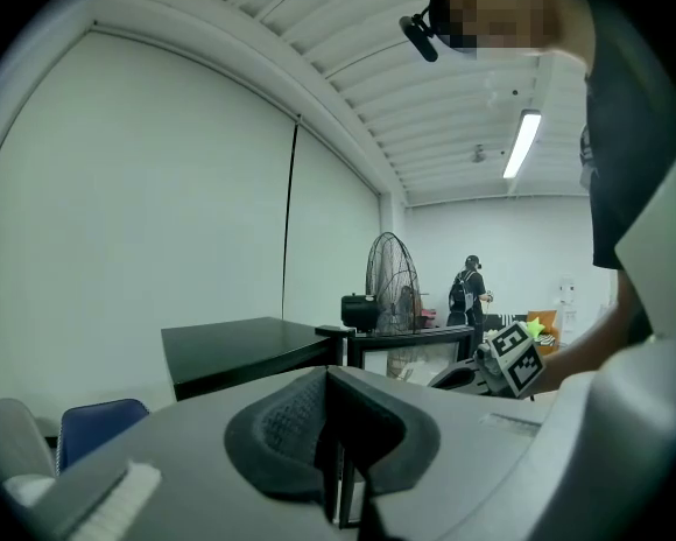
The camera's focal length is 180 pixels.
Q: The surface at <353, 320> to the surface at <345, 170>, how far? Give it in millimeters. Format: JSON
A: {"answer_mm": 1742}
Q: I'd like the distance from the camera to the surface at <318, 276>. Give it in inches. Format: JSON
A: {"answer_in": 56.4}
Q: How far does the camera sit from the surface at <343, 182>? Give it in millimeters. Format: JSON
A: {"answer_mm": 1807}
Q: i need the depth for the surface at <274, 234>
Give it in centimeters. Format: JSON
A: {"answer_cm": 108.0}
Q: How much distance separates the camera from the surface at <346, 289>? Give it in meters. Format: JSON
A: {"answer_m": 1.782}
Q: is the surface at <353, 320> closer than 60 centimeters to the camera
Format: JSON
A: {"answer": false}
